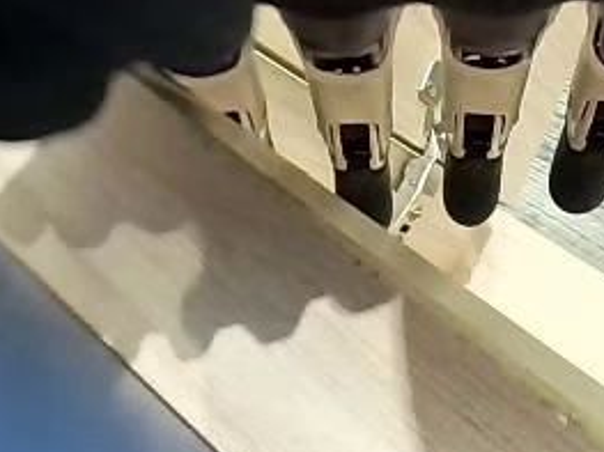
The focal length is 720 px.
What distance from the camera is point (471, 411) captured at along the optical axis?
4.82 inches

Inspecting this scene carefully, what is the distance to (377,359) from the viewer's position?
0.133 m

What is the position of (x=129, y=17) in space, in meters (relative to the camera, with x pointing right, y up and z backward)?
(-0.014, 0.016, -0.063)

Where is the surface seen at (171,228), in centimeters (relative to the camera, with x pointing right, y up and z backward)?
(-2.9, -0.1, -16.5)

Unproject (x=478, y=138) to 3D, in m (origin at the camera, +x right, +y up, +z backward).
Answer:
(0.033, 0.016, -0.139)

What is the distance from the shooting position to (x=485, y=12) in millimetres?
87

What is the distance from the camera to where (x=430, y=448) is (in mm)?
123

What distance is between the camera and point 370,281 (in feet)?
0.458

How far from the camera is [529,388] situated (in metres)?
0.119

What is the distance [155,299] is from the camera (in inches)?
6.29

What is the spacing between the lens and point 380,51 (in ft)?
0.418

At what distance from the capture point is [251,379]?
14.3 cm
